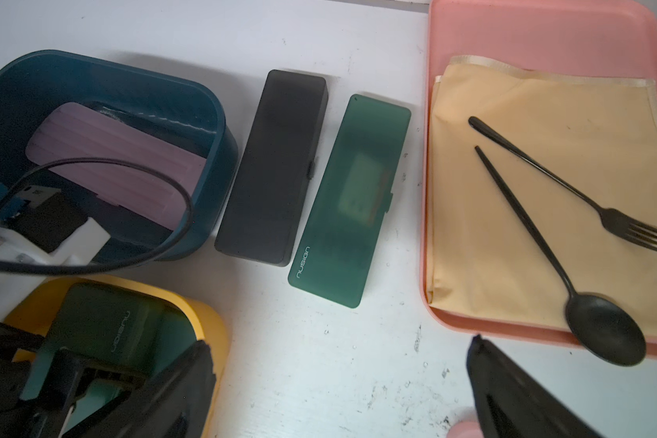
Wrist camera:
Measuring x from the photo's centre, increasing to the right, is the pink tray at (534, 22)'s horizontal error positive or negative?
Positive

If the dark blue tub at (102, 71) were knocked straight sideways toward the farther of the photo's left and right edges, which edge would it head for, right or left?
Right

